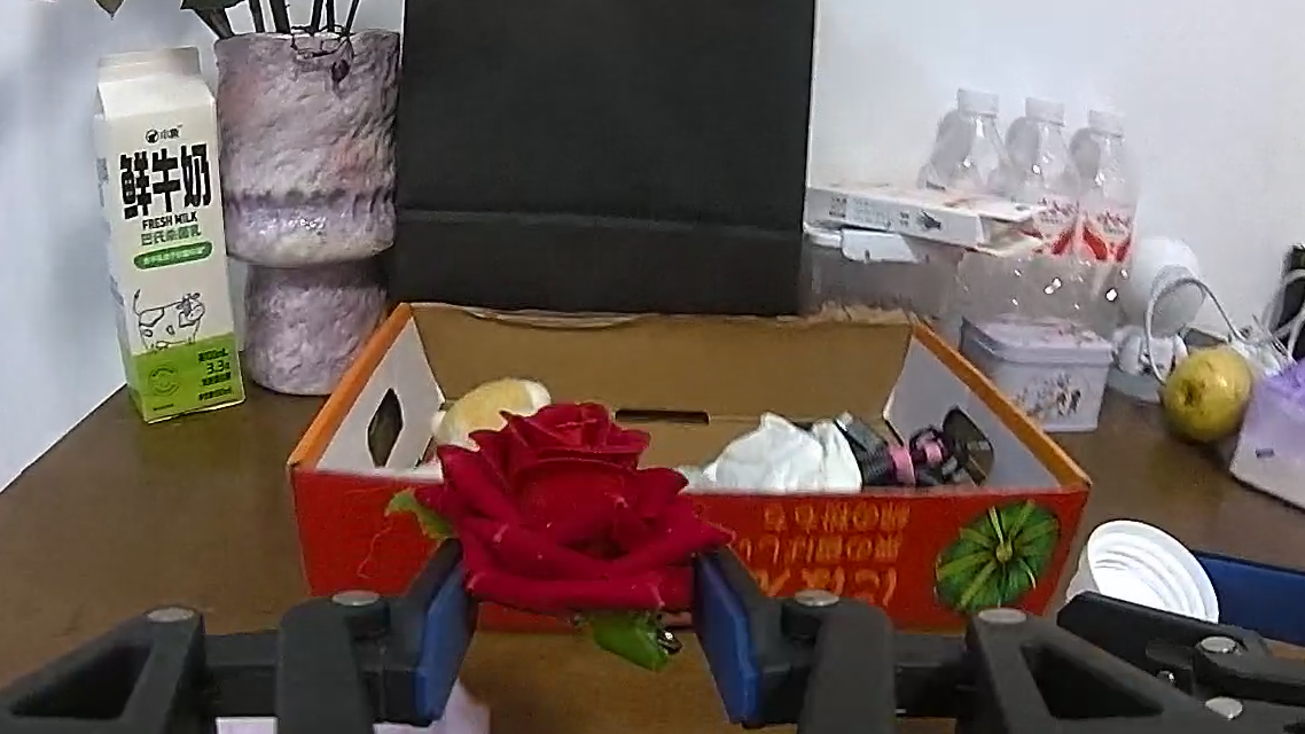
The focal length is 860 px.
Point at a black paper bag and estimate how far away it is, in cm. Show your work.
Pixel: (604, 115)
Edges: (398, 97), (810, 113)
Apparent span = √((810 - 398)² + (113 - 97)²) = 412 px
Physical span ≈ 25.2 cm
Depth = focal length × physical span / apparent span = 860 × 25.2 / 412 = 52.6 cm
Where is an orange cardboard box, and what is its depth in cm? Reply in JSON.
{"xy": [822, 556], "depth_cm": 32.0}
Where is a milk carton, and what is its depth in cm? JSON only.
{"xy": [169, 263], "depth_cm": 48.7}
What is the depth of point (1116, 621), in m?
0.150
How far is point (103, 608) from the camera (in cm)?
32.5
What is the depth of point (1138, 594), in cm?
16.5
